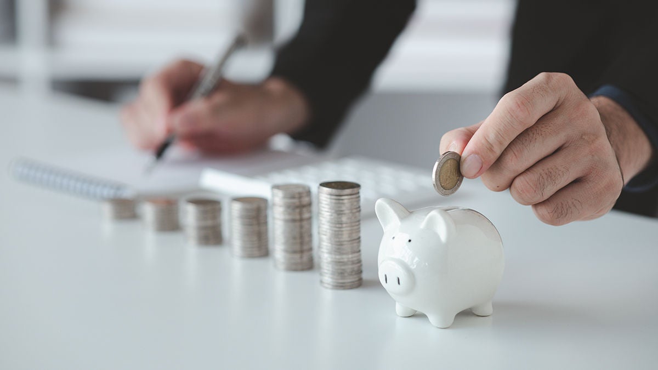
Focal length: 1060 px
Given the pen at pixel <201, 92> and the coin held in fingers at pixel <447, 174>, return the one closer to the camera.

The coin held in fingers, I think.

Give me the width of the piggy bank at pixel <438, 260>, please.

Somewhere near 6.9cm.

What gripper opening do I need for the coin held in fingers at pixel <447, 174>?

My estimate is 2.4cm.

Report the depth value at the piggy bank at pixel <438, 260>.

Maybe 58.0cm.

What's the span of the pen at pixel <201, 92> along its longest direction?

Probably 15.4cm.

